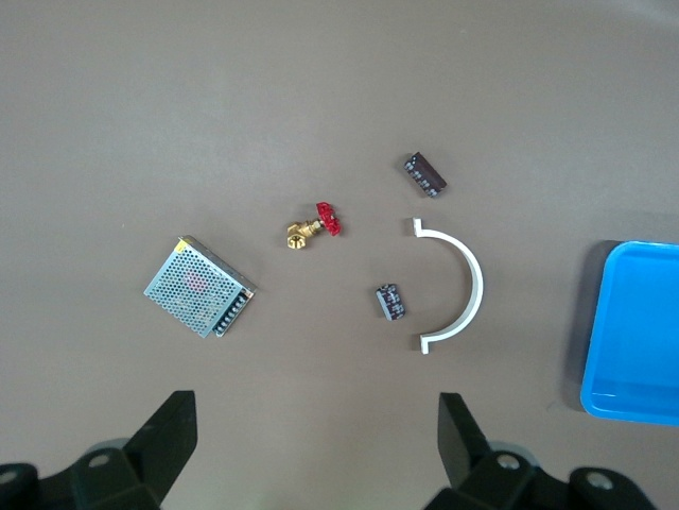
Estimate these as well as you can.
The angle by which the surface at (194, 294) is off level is 6 degrees.
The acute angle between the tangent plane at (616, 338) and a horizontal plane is 1 degree.
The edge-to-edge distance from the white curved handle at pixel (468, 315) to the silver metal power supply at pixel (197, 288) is 235 mm.
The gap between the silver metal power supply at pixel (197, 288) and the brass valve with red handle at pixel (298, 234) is 77 mm.
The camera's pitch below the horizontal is 83 degrees.
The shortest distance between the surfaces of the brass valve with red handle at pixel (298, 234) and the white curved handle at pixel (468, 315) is 102 mm.
